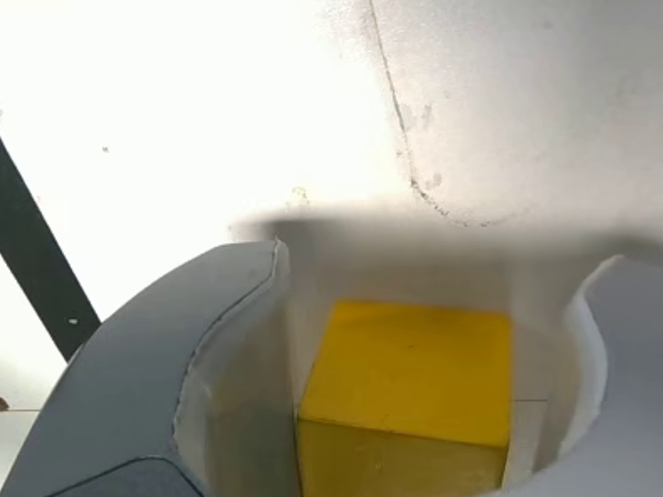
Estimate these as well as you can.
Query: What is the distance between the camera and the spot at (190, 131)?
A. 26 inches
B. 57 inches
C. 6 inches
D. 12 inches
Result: C
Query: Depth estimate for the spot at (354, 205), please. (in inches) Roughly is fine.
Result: 6 inches.
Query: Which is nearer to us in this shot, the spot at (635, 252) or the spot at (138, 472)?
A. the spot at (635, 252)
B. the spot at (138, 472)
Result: B
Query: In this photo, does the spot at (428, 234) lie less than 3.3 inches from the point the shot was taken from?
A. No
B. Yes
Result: A
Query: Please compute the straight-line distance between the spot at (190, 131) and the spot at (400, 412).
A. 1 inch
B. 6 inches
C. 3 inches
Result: C
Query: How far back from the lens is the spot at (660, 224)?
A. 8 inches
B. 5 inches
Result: B
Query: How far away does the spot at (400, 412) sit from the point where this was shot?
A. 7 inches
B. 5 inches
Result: B
